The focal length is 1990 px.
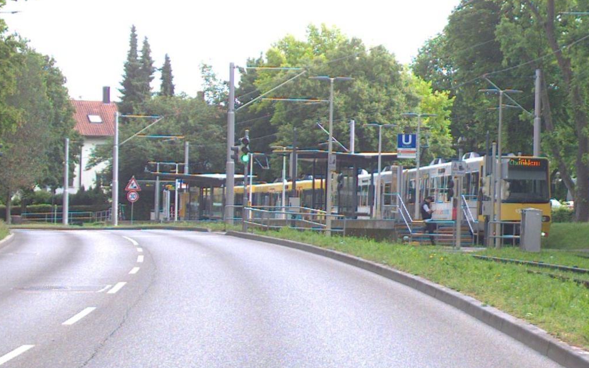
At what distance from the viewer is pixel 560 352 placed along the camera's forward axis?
17451 mm

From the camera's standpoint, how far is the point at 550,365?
53.4 feet

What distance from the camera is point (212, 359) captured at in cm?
1711

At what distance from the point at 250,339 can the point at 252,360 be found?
7.89 ft

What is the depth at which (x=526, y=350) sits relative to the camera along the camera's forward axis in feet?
58.4

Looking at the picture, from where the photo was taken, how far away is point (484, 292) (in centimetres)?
2479

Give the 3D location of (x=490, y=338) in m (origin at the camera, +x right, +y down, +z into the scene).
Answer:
(1.89, 1.48, 19.13)

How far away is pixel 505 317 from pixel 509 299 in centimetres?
189

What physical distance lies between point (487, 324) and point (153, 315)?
14.4 feet

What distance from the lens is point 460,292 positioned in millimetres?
25383

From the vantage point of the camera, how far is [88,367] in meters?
16.5

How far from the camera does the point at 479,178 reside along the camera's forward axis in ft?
205

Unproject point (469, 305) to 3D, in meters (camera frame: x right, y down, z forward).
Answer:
(2.14, 1.47, 24.19)

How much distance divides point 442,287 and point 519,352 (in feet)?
31.6

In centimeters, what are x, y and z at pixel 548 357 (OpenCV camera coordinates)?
(220, 149, 1707)

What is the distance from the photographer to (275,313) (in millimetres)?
23117
